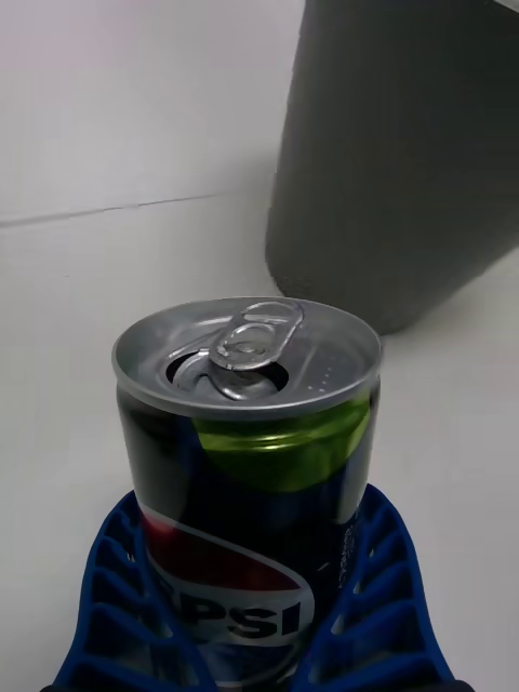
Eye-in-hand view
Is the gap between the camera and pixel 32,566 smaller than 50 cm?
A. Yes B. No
A
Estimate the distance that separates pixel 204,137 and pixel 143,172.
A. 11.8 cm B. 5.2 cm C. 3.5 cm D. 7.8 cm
D
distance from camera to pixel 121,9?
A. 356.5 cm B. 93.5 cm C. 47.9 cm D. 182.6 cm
C
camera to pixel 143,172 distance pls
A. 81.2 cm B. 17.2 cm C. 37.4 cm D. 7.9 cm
C
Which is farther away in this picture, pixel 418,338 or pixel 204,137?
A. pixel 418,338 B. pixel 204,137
B
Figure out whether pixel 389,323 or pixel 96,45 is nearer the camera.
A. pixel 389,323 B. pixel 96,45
A
